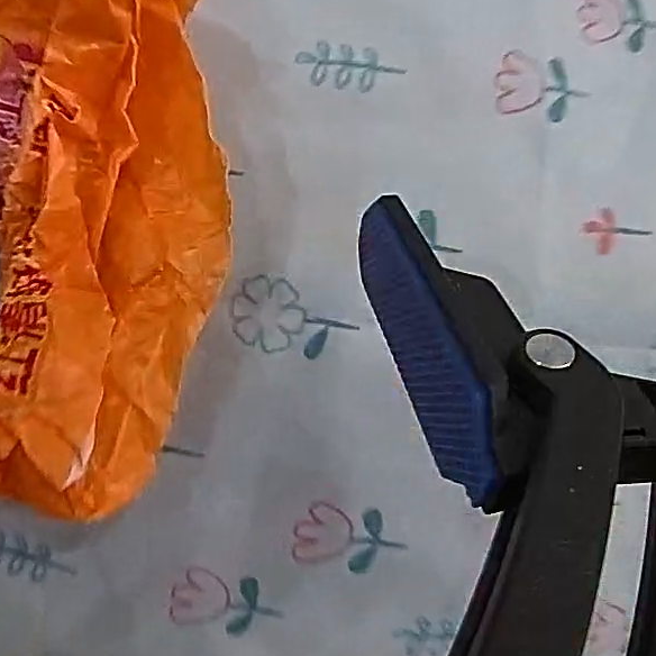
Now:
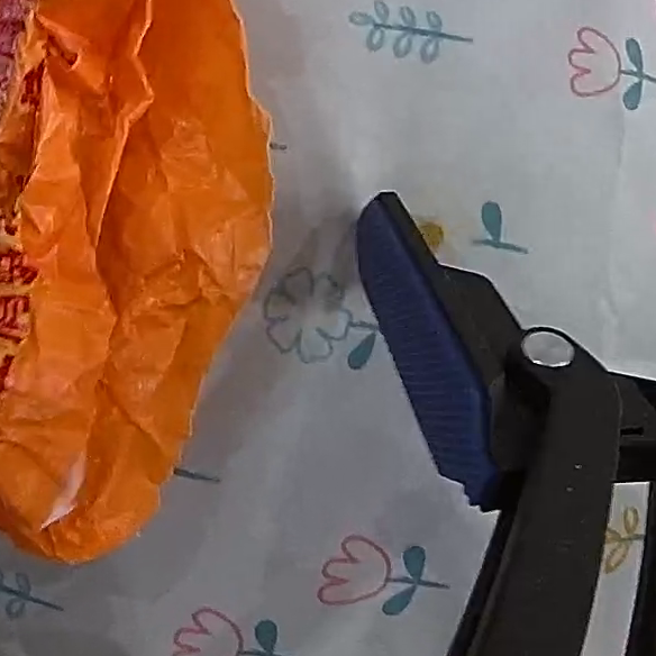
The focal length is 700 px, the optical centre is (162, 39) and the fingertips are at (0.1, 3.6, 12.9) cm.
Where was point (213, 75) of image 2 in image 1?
[182, 120]
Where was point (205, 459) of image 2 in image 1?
[188, 436]
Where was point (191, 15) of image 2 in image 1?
[164, 73]
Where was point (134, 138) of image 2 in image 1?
[121, 175]
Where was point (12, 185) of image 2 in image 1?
[26, 216]
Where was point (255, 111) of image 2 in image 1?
[215, 148]
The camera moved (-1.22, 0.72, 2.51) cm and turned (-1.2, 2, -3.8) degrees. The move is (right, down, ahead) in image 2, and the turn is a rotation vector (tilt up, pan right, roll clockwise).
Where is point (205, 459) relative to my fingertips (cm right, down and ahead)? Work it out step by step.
Match in image 1: (188, 436)
Lens distortion: too large to triangulate
Estimated depth ≈ 10.7 cm
Right of the camera ≈ 0.8 cm
Down from the camera ≈ 7.4 cm
Offset = (right, down, depth) − fingertips = (0.8, 7.4, 10.7) − (0.1, 3.6, 12.9) = (0.7, 3.8, -2.2) cm
Would closing now pinch that exact spot? no
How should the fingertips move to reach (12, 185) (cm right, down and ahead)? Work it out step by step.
Match in image 1: (26, 216)
Lens distortion: too large to triangulate
Estimated depth ≈ 11.0 cm
Right of the camera = (x − centre x) × depth / focal length = (12 − 162) × 11.0 / 700 = -2.4 cm
Down from the camera = (y − centre y) × depth / focal length = (185 − 39) × 11.0 / 700 = 2.3 cm
Offset = (right, down, depth) − fingertips = (-2.4, 2.3, 11.0) − (0.1, 3.6, 12.9) = (-2.5, -1.3, -1.9) cm
Would closing now pinch that exact spot? maybe
